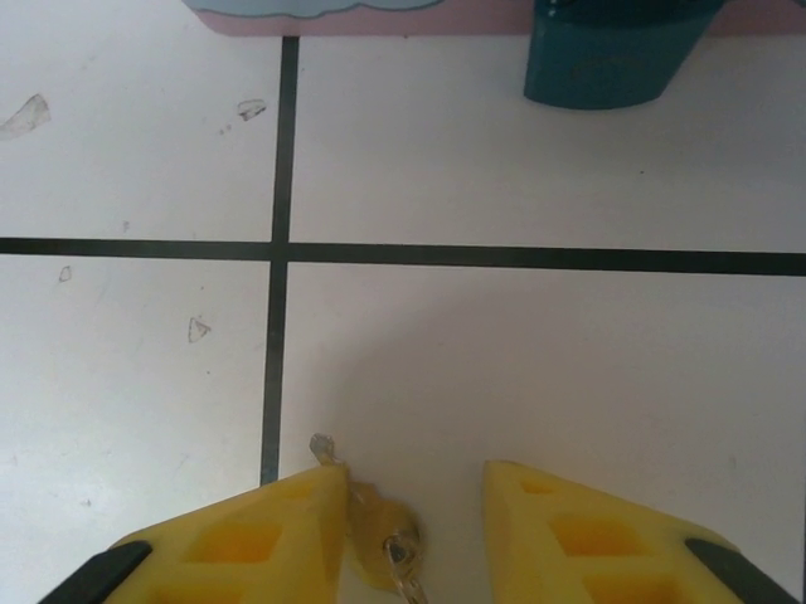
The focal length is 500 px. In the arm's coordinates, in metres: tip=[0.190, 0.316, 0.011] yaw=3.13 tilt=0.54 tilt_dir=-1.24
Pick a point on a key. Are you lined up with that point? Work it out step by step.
Key: pixel (378, 535)
Where the gripper would land: (416, 485)
Offset right in the image: about -0.008 m
Offset up in the image: about -0.010 m
Image right, in the arm's axes = (cos(yaw), sin(yaw)) = (cos(3.13), sin(3.13)) = (-1.000, 0.012)
Image up, in the arm's axes = (-sin(yaw), cos(yaw)) = (-0.012, -1.000)
Move = offset right * image right + offset up * image up = -0.008 * (-1.000, 0.012) + (-0.010) * (-0.012, -1.000) = (0.008, 0.010) m
New position = tip + move = (0.190, 0.316) + (0.008, 0.010) = (0.198, 0.326) m
Distance to move = sqrt(0.008^2 + 0.010^2) = 0.013 m
Lined up (within 0.02 m)? 0.013 < 0.02, so yes
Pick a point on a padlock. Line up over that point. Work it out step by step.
Padlock: pixel (605, 57)
Where the gripper would land: (416, 485)
Offset right in the image: about 0.034 m
Offset up in the image: about 0.070 m
Image right, in the arm's axes = (cos(yaw), sin(yaw)) = (cos(3.13), sin(3.13)) = (-1.000, 0.012)
Image up, in the arm's axes = (-sin(yaw), cos(yaw)) = (-0.012, -1.000)
Move = offset right * image right + offset up * image up = 0.034 * (-1.000, 0.012) + 0.070 * (-0.012, -1.000) = (-0.035, -0.070) m
New position = tip + move = (0.190, 0.316) + (-0.035, -0.070) = (0.155, 0.246) m
Distance to move = sqrt((-0.035)^2 + (-0.070)^2) = 0.078 m
Lined up before moving (within 0.02 m)? 0.078 >= 0.02, so no
